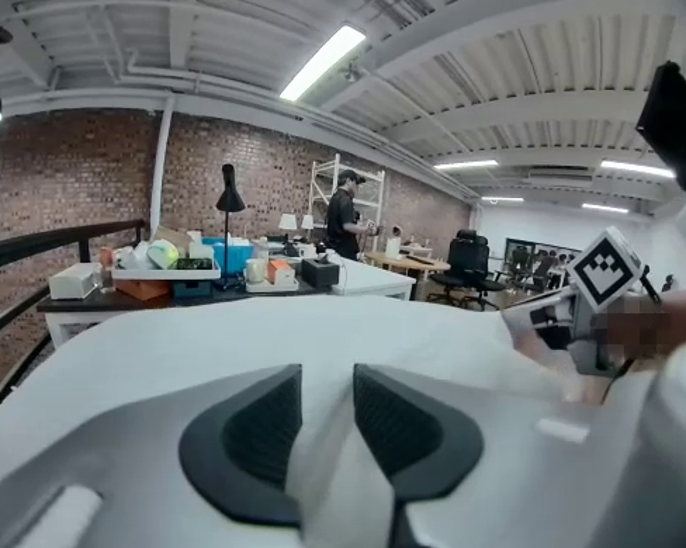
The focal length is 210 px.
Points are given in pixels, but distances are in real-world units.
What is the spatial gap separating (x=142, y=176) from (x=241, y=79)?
181.3 cm

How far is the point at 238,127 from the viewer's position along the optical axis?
7.512 ft

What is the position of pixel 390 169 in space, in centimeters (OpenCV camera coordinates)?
(100.4, -215.6, 410.3)

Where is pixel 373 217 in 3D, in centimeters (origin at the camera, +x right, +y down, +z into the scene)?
(58.2, -107.5, 394.4)

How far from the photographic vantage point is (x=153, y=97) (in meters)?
1.498

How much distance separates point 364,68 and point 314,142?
1.653 meters

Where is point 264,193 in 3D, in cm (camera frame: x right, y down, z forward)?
(-109.1, -114.5, 275.2)

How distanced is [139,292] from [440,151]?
541.3cm

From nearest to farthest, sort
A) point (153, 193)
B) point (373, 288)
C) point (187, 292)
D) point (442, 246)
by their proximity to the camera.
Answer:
1. point (187, 292)
2. point (373, 288)
3. point (153, 193)
4. point (442, 246)

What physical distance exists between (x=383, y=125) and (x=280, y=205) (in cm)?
243.6

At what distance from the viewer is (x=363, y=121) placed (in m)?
3.286

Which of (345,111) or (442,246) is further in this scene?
(442,246)

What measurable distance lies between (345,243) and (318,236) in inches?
55.42

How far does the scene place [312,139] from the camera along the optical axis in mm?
2954

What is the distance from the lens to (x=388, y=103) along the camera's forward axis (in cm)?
263.3

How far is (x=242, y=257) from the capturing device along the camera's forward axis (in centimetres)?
103.5

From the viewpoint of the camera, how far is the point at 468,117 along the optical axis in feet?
7.900

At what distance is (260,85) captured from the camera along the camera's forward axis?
217.5 centimetres

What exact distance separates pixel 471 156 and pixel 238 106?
4.495 meters

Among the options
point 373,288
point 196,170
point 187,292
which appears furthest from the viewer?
point 196,170

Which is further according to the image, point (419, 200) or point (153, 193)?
point (419, 200)

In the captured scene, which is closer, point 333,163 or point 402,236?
point 333,163

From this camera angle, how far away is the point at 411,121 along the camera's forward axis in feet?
10.158
